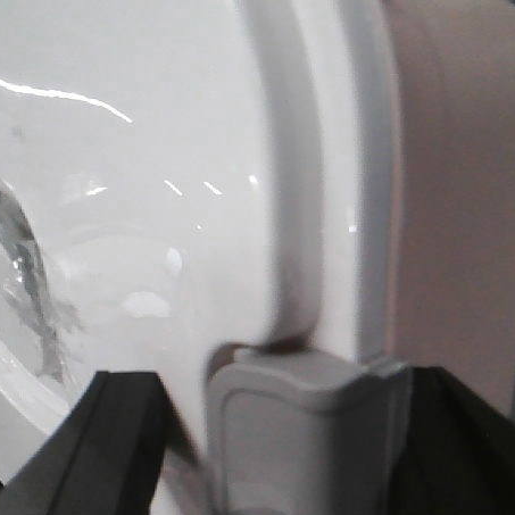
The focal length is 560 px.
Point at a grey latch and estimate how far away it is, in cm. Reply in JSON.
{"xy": [296, 442], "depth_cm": 8.1}
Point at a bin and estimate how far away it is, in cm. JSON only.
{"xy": [126, 171], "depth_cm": 10.0}
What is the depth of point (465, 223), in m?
0.100
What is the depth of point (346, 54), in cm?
7.7
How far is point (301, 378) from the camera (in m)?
0.079
